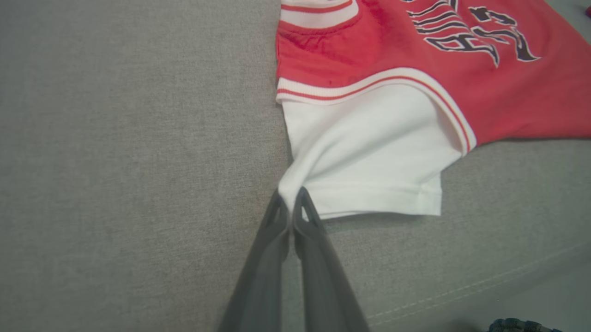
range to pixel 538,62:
207 millimeters.
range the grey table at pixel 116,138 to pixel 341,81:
154 millimeters.
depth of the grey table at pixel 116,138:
136 millimeters.
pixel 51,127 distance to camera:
133 millimeters.
